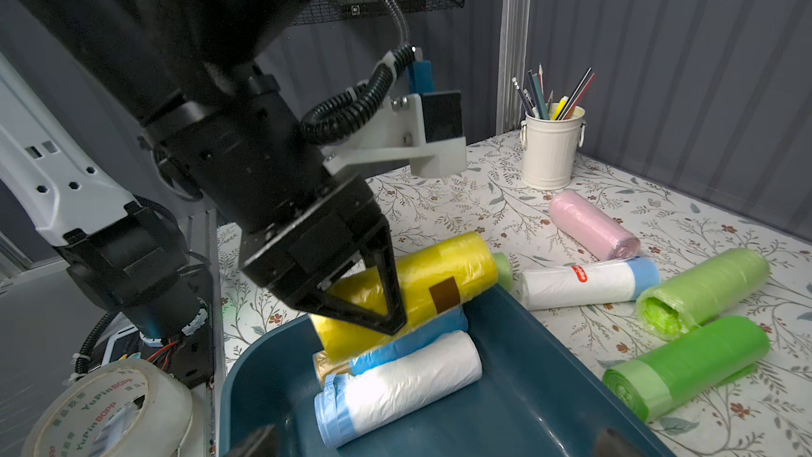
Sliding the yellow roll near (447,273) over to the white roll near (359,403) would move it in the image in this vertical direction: down.
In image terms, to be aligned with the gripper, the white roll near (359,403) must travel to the right.
